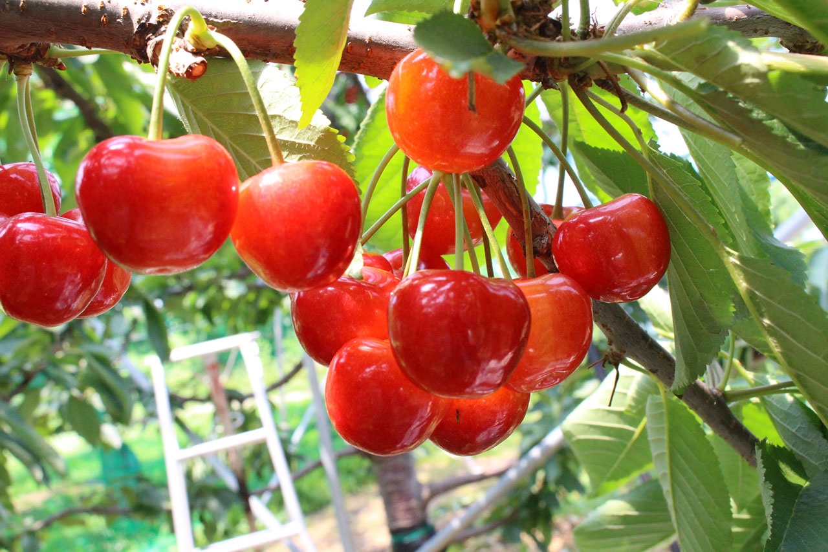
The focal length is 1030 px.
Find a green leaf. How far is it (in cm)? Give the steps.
Pixel: (693, 274)
Edges: (683, 160), (703, 372)
Span in the image = √((703 − 683)² + (372 − 160)²) = 213 px
Real span ≈ 4.3 cm
Distance from the camera = focal length × real span ÷ span in the image = 1030 × 4.3 ÷ 213 = 20.8 cm
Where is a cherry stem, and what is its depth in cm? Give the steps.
Pixel: (32, 134)
Edges: (17, 65), (50, 215)
Span in the image = √((50 − 17)² + (215 − 65)²) = 154 px
Real span ≈ 3.2 cm
Distance from the camera = focal length × real span ÷ span in the image = 1030 × 3.2 ÷ 154 = 21.4 cm
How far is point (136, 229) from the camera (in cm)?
15.9
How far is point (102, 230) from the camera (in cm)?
16.0
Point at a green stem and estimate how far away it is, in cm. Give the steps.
Pixel: (603, 42)
Edges: (502, 41), (706, 27)
Span in the image = √((706 − 502)² + (41 − 27)²) = 204 px
Real span ≈ 3.2 cm
Distance from the camera = focal length × real span ÷ span in the image = 1030 × 3.2 ÷ 204 = 16.2 cm
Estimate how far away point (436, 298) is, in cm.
17.1
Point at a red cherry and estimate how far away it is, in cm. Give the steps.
Pixel: (158, 200)
Edges: (77, 197), (236, 202)
Span in the image = √((236 − 77)² + (202 − 197)²) = 159 px
Real span ≈ 2.5 cm
Distance from the camera = focal length × real span ÷ span in the image = 1030 × 2.5 ÷ 159 = 16.2 cm
